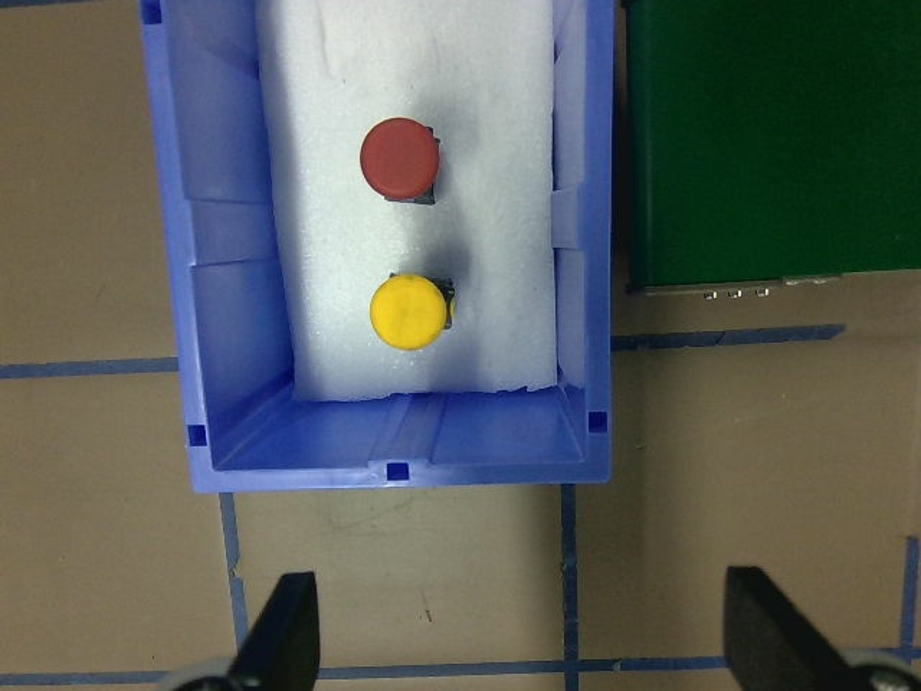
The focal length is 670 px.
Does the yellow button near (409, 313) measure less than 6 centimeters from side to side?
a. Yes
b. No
a
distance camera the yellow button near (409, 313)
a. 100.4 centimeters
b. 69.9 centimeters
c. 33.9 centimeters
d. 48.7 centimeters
c
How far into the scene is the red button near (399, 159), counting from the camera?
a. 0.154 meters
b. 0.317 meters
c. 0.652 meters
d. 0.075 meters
b
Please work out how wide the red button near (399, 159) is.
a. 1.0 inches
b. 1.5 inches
b
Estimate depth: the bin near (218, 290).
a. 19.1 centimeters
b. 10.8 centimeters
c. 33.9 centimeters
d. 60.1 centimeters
c
